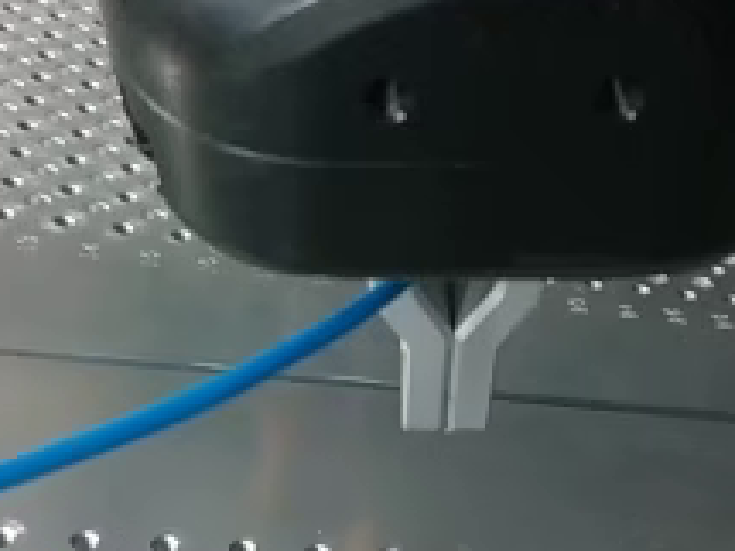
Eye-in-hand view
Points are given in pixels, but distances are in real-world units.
> Give an estimate of the distance between the spot at pixel (644,412) and the spot at pixel (155,330). No need to be exact.
17 centimeters
> Give an estimate of the distance between the spot at pixel (189,282) and the spot at pixel (596,470). No need to be exact.
15 centimeters
> Give an estimate of the distance between the spot at pixel (49,35) and the spot at pixel (29,415). No need to be exact.
24 centimeters
> How far from the camera would you say the spot at pixel (596,470) is? No need to be exact.
32 centimeters
> What's the camera's distance to the spot at pixel (189,282)? No need to be exact.
35 centimeters
> Please report the distance between the lens and the spot at pixel (29,415). No need to be exact.
29 centimeters
